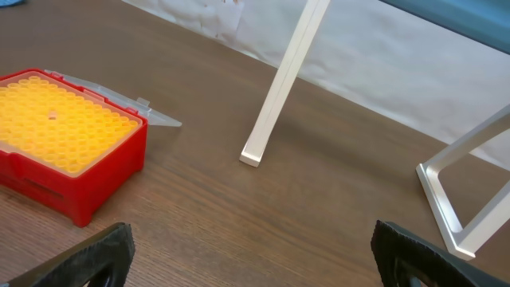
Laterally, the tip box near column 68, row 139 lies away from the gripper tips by 14.4 centimetres to the left.
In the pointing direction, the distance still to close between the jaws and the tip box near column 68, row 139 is 10.0 centimetres.
